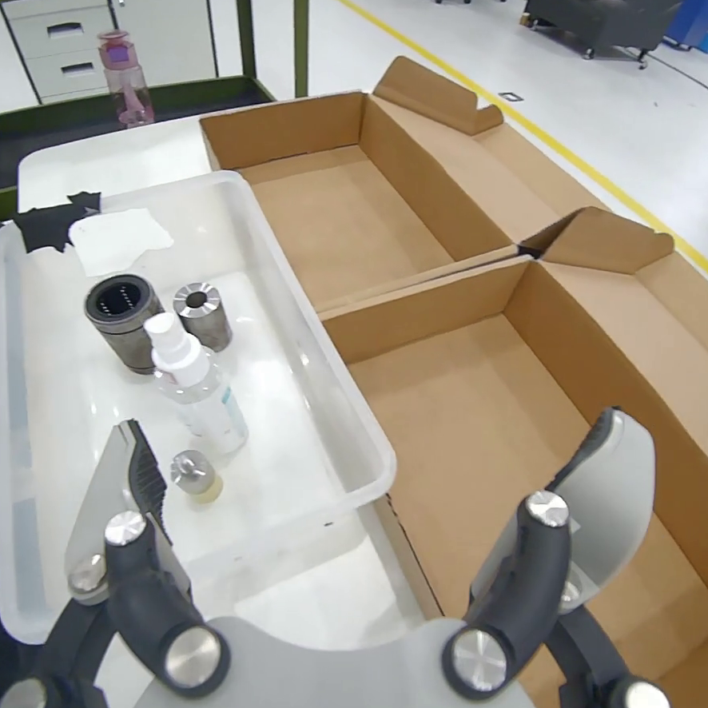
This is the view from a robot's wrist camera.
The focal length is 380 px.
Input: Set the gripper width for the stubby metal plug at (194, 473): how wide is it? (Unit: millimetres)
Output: 24
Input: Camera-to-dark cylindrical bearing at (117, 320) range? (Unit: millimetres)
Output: 279
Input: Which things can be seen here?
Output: A clear spray bottle, metal cylindrical parts, a plastic bin, two open cardboard boxes, a pink bottle and a gripper are in view.
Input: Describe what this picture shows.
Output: A two-fingered gripper is held over a translucent bin of metal parts and a small bottle, beside two empty cardboard boxes in a workshop-like room.
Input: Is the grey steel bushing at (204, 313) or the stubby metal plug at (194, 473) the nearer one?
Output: stubby metal plug
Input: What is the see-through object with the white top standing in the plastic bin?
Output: A spray bottle
